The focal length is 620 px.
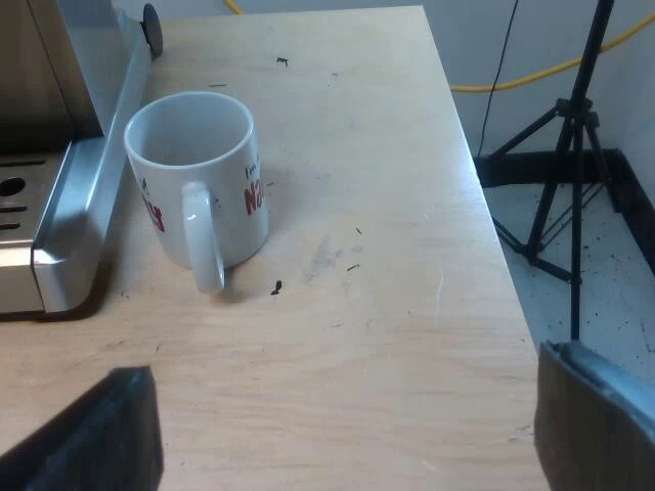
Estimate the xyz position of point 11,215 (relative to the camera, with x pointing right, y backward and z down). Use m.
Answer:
(-0.207, -0.402, -0.027)

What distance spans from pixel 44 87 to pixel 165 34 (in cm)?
26.5

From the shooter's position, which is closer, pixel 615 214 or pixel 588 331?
pixel 588 331

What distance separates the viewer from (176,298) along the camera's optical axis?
42.9cm

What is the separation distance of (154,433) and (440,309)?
32.8 cm

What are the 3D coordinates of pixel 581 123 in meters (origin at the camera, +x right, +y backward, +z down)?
(0.439, -1.129, -0.240)

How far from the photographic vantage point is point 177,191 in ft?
1.269

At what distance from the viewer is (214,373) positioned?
387 mm

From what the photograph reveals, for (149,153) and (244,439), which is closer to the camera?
(244,439)

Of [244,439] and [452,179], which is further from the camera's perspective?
[452,179]

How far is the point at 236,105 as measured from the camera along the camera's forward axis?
419 mm

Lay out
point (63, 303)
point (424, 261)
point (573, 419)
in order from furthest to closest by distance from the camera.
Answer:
point (424, 261) > point (63, 303) > point (573, 419)

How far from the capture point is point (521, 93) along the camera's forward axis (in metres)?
1.330

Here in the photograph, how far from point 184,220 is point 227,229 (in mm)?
52

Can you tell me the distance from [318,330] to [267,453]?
8.8 cm

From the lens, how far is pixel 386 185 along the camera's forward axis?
0.504 metres

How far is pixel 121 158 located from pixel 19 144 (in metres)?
0.069

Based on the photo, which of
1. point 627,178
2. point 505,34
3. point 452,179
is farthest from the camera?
point 627,178

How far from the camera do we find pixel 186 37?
66.8cm

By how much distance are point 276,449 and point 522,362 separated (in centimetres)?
15.8

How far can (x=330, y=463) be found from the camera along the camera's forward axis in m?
0.346

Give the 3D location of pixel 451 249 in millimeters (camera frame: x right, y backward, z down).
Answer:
(84, -454, -6)

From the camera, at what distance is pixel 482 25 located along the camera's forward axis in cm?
119.2
